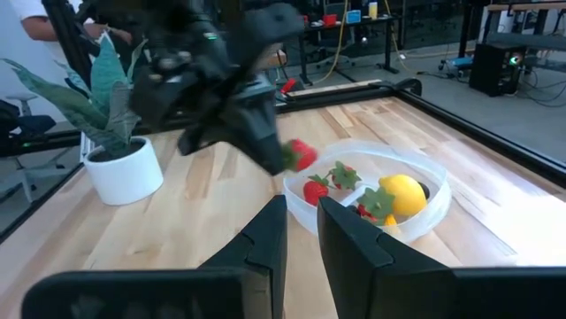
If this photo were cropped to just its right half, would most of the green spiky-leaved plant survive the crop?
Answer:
no
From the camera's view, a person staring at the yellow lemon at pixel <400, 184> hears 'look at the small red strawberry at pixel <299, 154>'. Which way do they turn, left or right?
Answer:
left
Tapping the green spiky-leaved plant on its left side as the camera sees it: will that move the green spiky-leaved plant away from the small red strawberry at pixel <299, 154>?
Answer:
no
